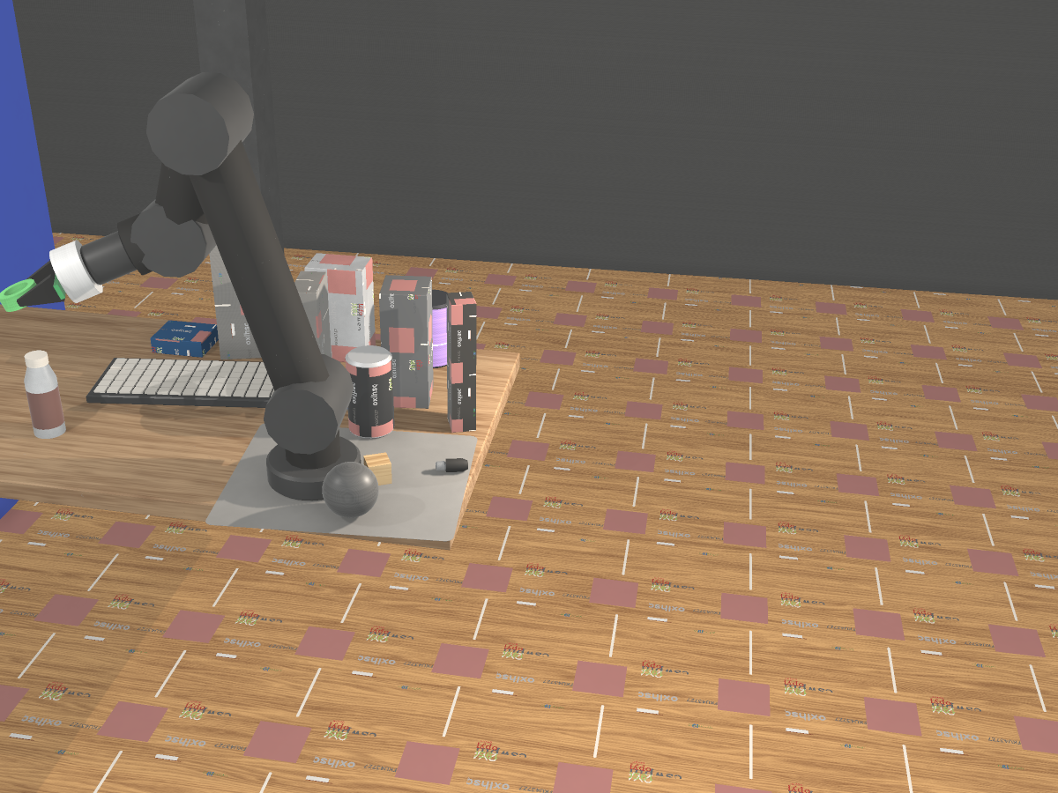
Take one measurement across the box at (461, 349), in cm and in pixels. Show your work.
True size ≈ 21.0 cm
Edge pixels: (461, 292), (462, 431)
Size in the image = √((462 − 461)² + (431 − 292)²) = 139 px
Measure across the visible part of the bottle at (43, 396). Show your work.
True size ≈ 12.8 cm
Edge pixels: (34, 350), (51, 437)
Size in the image = √((51 − 34)² + (437 − 350)²) = 89 px
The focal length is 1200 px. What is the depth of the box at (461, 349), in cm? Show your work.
Depth = focal length × true size ÷ size in the image = 1200 × 21.0 ÷ 139 = 181.3 cm
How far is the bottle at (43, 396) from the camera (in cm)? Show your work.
Depth = focal length × true size ÷ size in the image = 1200 × 12.8 ÷ 89 = 172.6 cm
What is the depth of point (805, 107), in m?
4.233
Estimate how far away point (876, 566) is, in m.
2.938
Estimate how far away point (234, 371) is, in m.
1.868
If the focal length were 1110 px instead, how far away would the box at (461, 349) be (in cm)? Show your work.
Depth = focal length × true size ÷ size in the image = 1110 × 21.0 ÷ 139 = 167.7 cm
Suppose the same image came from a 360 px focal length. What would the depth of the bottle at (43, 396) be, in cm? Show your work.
Depth = focal length × true size ÷ size in the image = 360 × 12.8 ÷ 89 = 51.8 cm
